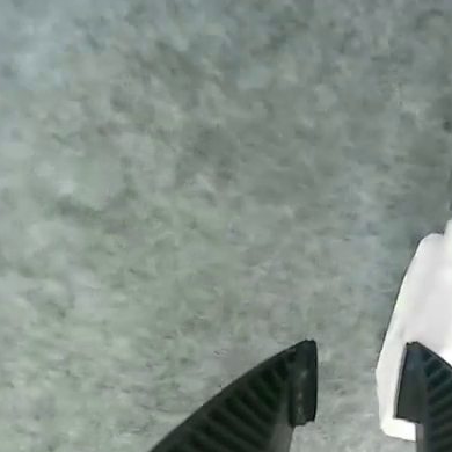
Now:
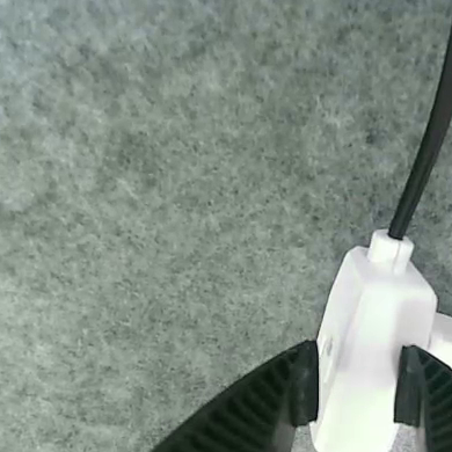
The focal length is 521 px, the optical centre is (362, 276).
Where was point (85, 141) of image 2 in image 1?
[162, 137]
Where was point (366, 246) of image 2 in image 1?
[441, 233]
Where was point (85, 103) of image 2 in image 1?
[163, 99]
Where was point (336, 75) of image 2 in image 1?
[415, 62]
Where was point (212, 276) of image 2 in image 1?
[287, 266]
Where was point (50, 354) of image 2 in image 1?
[128, 347]
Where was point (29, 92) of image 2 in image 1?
[108, 90]
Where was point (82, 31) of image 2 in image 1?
[161, 28]
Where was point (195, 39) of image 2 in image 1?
[273, 31]
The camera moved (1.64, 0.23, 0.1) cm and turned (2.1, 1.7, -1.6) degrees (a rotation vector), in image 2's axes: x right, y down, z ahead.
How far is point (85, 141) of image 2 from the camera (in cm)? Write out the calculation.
Same point in image 1: (162, 137)
Lens distortion: small
Corrected for the turn = (162, 137) rotated by (-2.1, -1.7, 1.6) degrees = (150, 150)
Parallax in x = 150 - 85 = 65 px
Pixels from centre = 150 - 362 = -212 px
Depth = (focal length * move right - pixels from centre * move ahead) / parallax = (521 * 1.64 - (-212) * 0.1) / 65 = (854.44 - (-21.2)) / 65 = 875.64 / 65 = 13.5 cm
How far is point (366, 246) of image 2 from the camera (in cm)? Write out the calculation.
Same point in image 1: (441, 233)
Lens distortion: small
Corrected for the turn = (441, 233) rotated by (-2.1, -1.7, 1.6) degrees = (426, 254)
Parallax in x = 426 - 366 = 60 px
Pixels from centre = 426 - 362 = 64 px
Depth = (focal length * move right - pixels from centre * move ahead) / parallax = (521 * 1.64 - 64 * 0.1) / 60 = (854.44 - 6.4) / 60 = 848.04 / 60 = 14.1 cm
